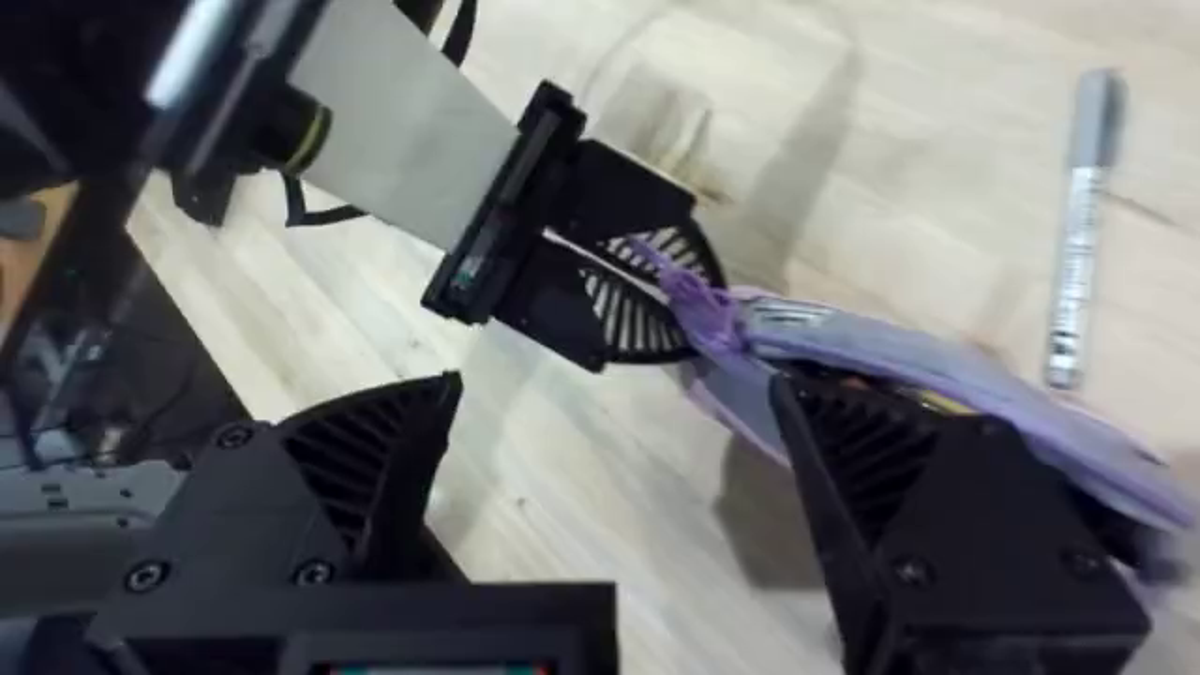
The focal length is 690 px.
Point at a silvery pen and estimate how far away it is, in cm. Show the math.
Position in the image: (1077, 224)
Edge pixels: (1059, 389), (1105, 70)
Size in the image = sqrt((1105 - 1059)^2 + (389 - 70)^2) = 322 px
Actual size ≈ 14.4 cm
Distance = focal length * actual size / size in the image = 690 * 14.4 / 322 = 30.9 cm
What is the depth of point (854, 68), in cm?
37.0
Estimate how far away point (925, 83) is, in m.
0.350
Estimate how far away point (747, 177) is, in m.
0.394
